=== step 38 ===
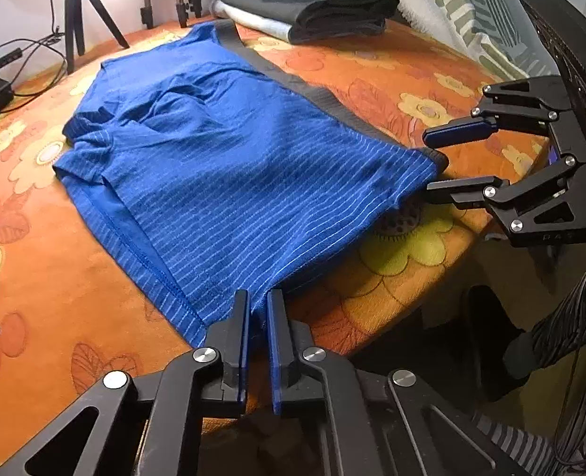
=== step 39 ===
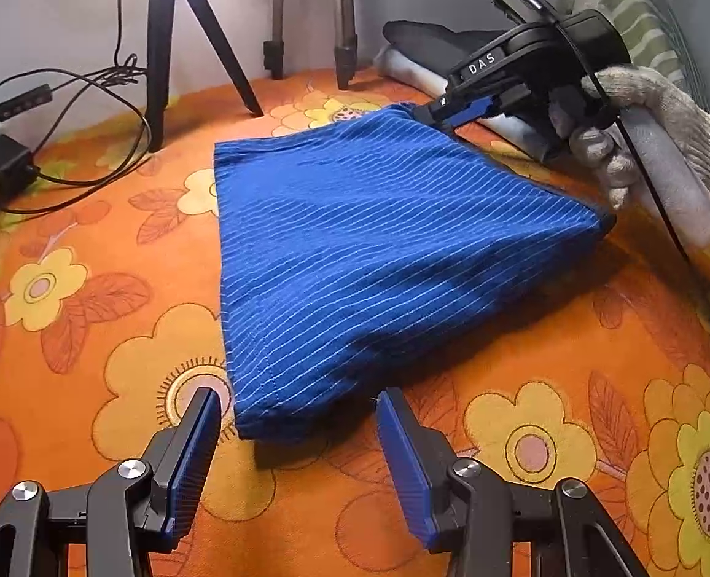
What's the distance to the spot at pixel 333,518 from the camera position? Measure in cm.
12 centimeters
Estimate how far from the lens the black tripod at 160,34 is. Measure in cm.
23 centimeters
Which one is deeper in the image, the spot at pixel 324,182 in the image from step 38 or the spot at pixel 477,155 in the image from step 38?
The spot at pixel 477,155 in the image from step 38
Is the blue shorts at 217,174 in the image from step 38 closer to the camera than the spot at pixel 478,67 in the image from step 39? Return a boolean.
True
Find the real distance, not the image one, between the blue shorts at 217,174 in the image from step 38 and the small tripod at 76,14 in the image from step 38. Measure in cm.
47 centimeters
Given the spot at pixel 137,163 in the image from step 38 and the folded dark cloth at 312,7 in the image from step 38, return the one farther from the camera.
The folded dark cloth at 312,7 in the image from step 38
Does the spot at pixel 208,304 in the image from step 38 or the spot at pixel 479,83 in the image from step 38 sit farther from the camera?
The spot at pixel 479,83 in the image from step 38
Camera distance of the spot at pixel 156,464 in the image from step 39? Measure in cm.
7 centimeters
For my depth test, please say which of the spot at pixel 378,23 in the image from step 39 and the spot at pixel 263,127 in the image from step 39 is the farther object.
The spot at pixel 378,23 in the image from step 39
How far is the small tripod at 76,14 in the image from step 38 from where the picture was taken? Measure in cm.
27 centimeters
